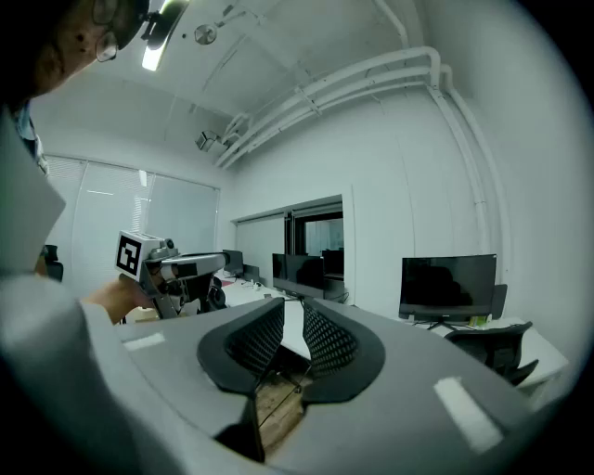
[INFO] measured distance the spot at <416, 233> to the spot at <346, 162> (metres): 0.88
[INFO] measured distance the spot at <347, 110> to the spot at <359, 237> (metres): 1.43
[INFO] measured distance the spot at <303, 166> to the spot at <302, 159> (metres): 0.11
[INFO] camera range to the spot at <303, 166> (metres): 1.56
